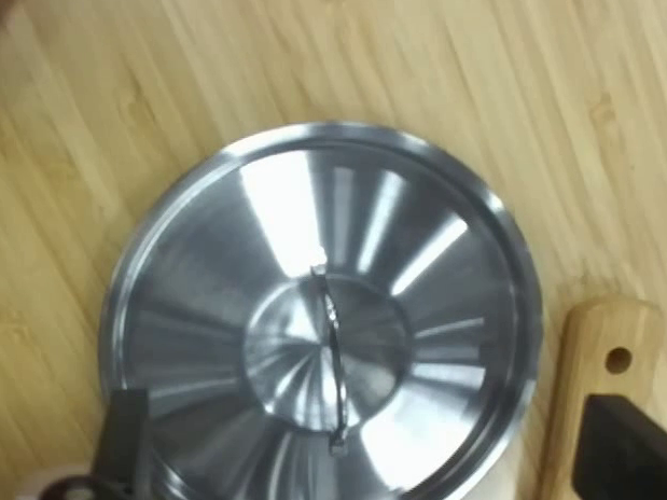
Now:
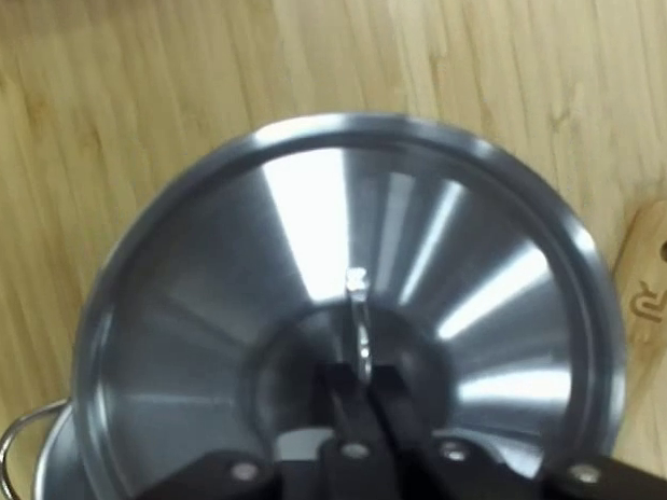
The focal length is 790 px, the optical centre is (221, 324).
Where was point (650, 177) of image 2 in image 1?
[571, 274]
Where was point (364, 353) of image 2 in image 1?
moved
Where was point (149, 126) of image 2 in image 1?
out of view
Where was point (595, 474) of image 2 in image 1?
on the gripper
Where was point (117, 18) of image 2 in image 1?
out of view
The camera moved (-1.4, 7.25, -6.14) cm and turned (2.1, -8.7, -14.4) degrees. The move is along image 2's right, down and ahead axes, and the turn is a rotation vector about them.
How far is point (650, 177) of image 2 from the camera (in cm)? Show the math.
In image 1: (571, 274)
Lens distortion: small
With the camera's turn undone = (571, 274) rotated by (-2.1, 8.7, 14.4) degrees = (723, 412)
Parallax in y = 412 - 177 = 235 px
Pixels from centre = 412 - 324 = 88 px
Depth = (focal length · move down - pixels from centre · move ahead) / parallax = (790 · 7.25 - 88 · (-6.14)) / 235 = (5727.5 - (-540.32)) / 235 = 6267.82 / 235 = 26.7 cm
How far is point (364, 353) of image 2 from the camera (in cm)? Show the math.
In image 1: it moved, so can't triangulate
Depth ≈ 16.7 cm
